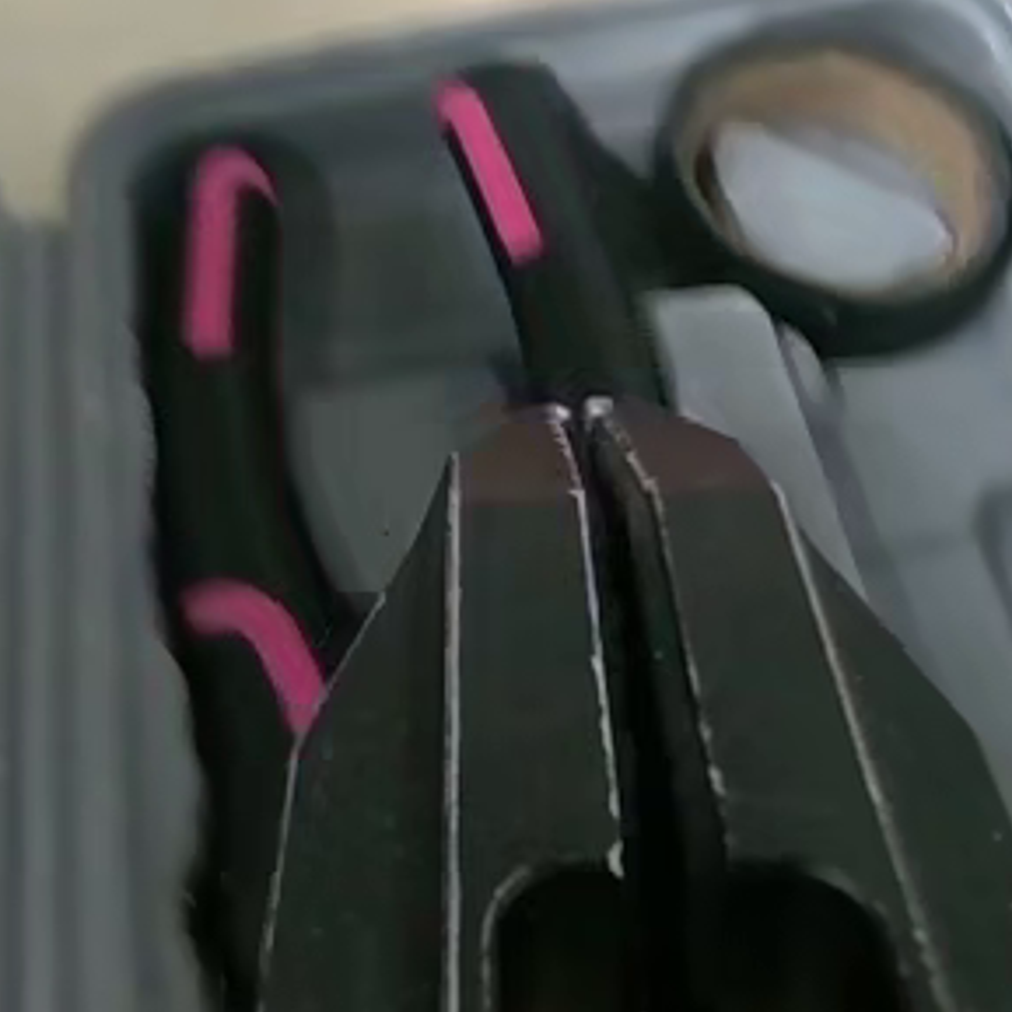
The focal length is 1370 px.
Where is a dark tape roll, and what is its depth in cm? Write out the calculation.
Position in the image: (845, 78)
Edge pixels: (684, 85), (996, 285)
Size in the image = sqrt((996 - 684)**2 + (285 - 85)**2) = 371 px
Real size ~ 4.4 cm
Distance = focal length * real size / size in the image = 1370 * 4.4 / 371 = 16.2 cm
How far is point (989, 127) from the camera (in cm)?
16.5
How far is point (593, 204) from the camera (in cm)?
15.4
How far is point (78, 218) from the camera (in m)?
0.161
